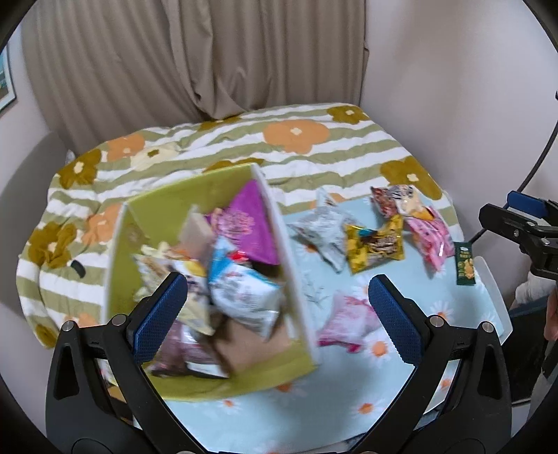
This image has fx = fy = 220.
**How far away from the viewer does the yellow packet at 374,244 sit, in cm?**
That's 31.0 cm.

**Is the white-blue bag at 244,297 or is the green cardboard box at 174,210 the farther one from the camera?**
That would be the green cardboard box.

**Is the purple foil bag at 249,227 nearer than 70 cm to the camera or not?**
yes

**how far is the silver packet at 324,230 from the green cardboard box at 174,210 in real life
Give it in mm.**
Straight line: 251 mm.

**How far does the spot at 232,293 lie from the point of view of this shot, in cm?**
About 23.1 cm from the camera.

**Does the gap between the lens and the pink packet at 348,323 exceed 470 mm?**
no

